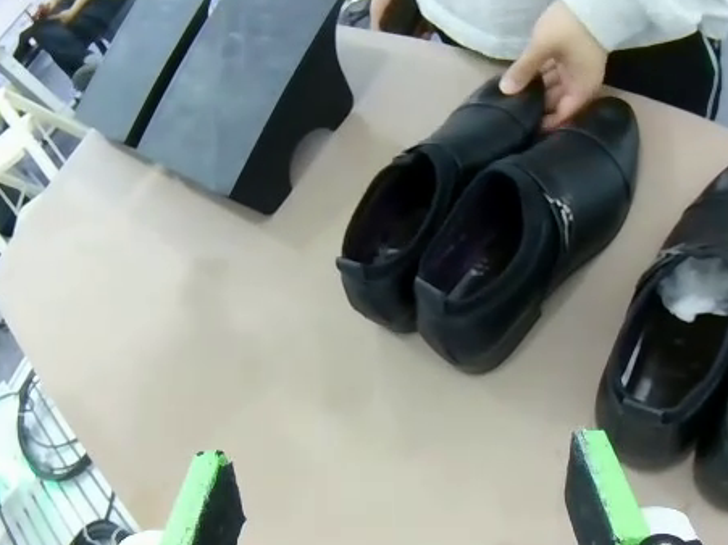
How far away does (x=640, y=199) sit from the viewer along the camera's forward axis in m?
0.45

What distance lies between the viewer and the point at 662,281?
0.34 m

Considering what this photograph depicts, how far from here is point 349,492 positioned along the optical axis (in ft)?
1.41

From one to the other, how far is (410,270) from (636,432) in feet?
0.64

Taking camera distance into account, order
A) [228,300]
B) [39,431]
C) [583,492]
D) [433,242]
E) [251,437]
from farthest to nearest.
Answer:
[39,431] > [228,300] > [251,437] > [433,242] > [583,492]

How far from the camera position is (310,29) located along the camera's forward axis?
0.56m

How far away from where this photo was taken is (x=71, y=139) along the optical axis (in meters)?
2.23

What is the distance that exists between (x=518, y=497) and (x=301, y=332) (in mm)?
241

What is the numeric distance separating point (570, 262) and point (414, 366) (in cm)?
14.8

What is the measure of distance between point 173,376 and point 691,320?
1.534 feet

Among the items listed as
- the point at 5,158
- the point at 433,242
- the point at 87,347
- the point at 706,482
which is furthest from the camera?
the point at 5,158

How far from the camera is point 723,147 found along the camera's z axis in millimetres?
434

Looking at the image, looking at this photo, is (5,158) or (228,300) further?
(5,158)

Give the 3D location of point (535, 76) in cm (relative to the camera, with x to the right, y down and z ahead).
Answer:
(14.7, -17.4, 48.0)

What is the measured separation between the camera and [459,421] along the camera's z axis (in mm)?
423

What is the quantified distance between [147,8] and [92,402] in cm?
58.5

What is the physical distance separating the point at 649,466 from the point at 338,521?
9.22 inches

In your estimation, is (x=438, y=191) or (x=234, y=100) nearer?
(x=438, y=191)

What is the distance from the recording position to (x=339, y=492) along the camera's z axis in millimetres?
433

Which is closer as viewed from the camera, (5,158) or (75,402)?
(75,402)

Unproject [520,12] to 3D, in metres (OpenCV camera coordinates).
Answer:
(0.152, -0.262, 0.531)

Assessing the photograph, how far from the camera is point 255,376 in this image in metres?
0.52

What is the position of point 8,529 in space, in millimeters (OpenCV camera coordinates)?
(-575, 394, 749)
